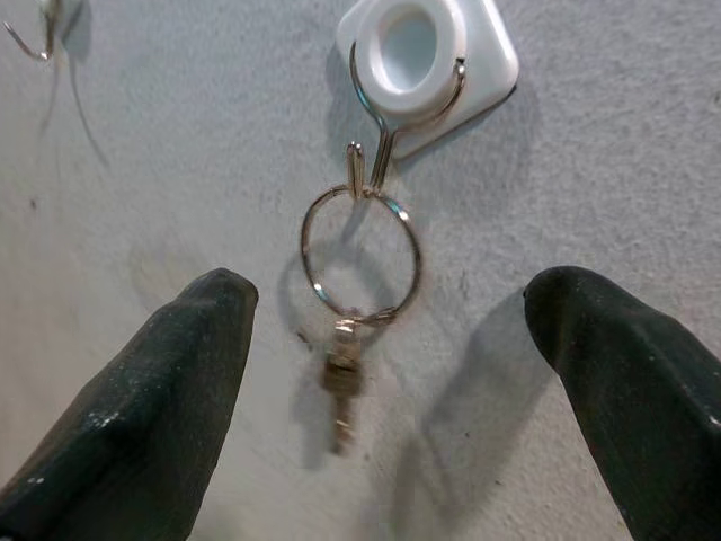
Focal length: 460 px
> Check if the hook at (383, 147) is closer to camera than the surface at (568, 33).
No.
